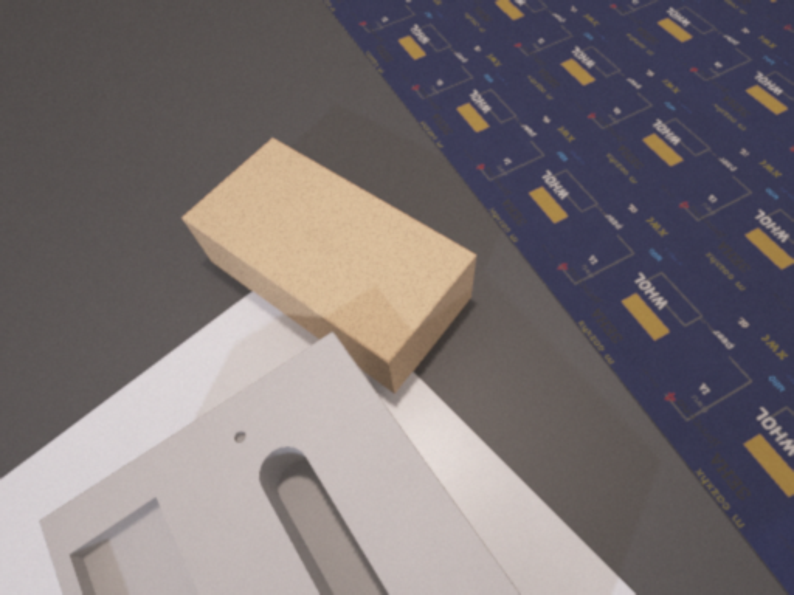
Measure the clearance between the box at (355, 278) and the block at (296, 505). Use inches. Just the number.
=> 0.3
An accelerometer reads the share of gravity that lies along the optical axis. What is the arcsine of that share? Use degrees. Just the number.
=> 61
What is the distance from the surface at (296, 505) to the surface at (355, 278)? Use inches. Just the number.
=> 4.3
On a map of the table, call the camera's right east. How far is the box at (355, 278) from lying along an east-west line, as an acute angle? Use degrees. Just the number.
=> 38
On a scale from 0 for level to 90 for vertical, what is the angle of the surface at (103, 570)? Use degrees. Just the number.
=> 0
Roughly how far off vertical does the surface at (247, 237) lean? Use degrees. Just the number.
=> 90
